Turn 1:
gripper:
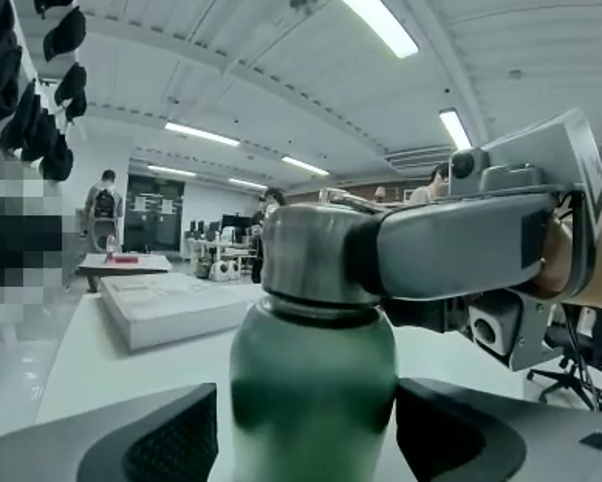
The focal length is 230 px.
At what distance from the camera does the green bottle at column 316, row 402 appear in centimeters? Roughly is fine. 5
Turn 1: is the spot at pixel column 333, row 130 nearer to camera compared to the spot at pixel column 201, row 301 No.
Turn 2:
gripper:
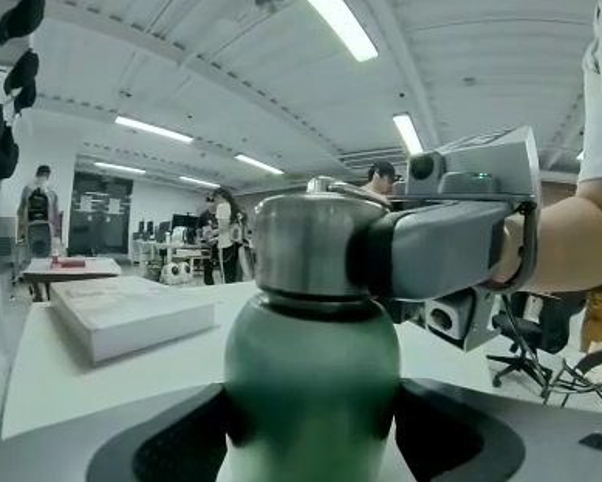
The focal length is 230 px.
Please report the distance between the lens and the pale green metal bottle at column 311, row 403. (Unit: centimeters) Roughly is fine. 7
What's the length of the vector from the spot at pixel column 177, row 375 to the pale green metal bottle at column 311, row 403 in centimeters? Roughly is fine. 16
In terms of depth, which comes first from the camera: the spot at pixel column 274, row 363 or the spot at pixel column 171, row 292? spot at pixel column 274, row 363
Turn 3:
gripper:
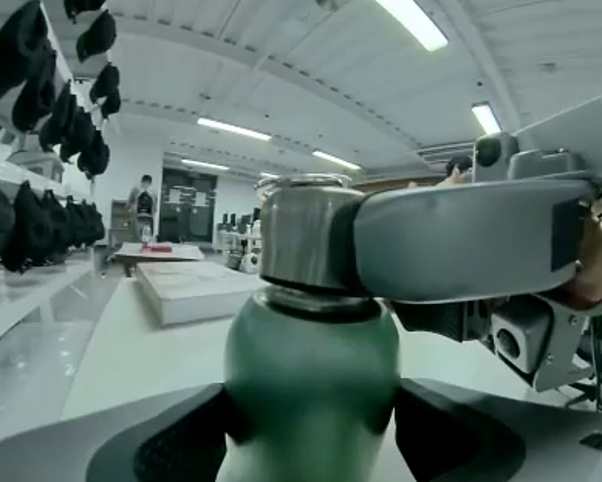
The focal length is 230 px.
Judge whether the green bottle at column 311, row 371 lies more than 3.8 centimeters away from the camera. Yes.
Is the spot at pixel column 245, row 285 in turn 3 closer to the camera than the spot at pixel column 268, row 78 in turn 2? Yes.
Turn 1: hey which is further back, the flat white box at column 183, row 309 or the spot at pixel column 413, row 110 spot at pixel column 413, row 110
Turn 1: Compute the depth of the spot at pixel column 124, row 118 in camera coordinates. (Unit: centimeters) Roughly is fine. 321
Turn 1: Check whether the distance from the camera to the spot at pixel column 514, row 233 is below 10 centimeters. Yes.
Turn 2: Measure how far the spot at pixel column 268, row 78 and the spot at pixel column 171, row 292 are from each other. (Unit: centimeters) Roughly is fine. 310
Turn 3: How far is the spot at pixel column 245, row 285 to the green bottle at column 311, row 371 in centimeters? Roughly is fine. 30
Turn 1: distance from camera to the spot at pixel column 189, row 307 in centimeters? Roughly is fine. 27
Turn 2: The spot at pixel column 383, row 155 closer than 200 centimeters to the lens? No.
